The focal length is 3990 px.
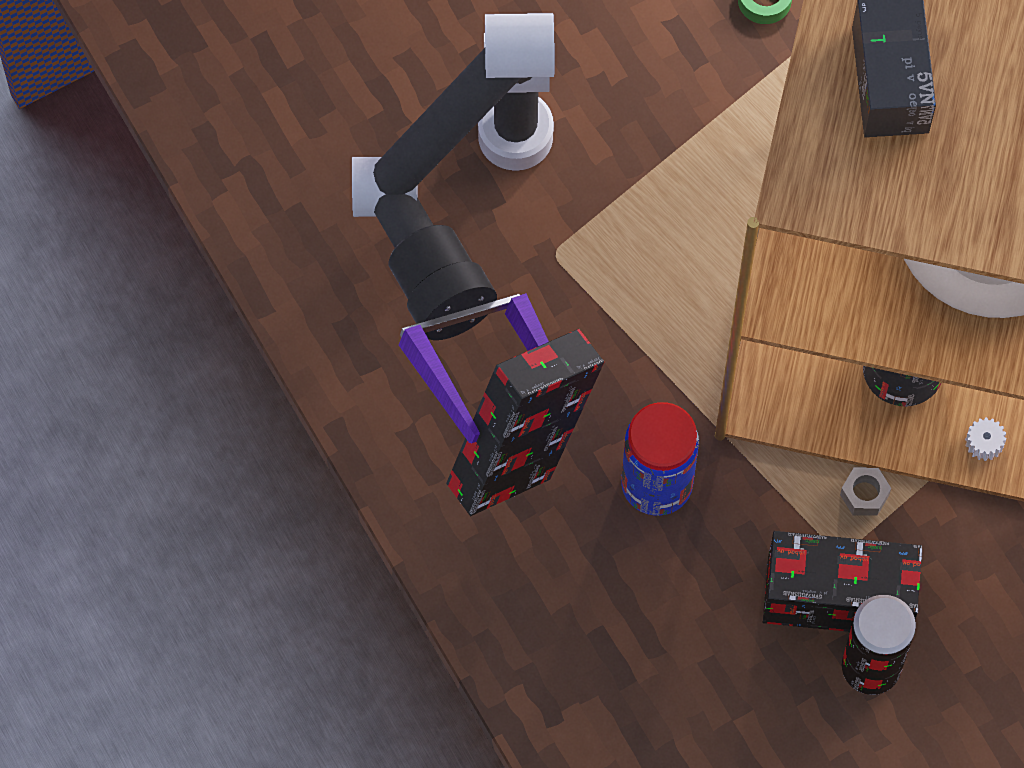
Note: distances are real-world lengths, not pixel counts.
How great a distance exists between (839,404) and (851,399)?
12 mm

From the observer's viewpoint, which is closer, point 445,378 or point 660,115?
point 445,378

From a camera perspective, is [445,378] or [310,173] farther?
[310,173]

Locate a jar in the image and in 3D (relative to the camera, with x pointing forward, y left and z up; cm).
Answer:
(659, 459), at (346.9, -12.8, -6.6)

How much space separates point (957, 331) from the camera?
338.3cm

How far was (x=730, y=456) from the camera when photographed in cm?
361.2

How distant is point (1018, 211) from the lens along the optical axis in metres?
3.157

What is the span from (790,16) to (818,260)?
1.425 ft

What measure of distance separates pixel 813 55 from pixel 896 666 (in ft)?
1.894

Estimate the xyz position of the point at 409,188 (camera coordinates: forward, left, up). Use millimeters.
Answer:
(3544, 91, 174)

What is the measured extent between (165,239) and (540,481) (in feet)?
3.180

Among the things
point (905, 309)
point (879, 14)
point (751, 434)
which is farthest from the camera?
point (751, 434)

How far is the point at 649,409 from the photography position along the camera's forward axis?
11.435ft

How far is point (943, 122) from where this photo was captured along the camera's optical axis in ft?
10.446

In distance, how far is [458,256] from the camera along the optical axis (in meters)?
3.512

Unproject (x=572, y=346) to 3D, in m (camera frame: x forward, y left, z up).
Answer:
(3.408, -0.052, 0.032)

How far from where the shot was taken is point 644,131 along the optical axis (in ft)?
12.219

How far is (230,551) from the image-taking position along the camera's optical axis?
4.260 m
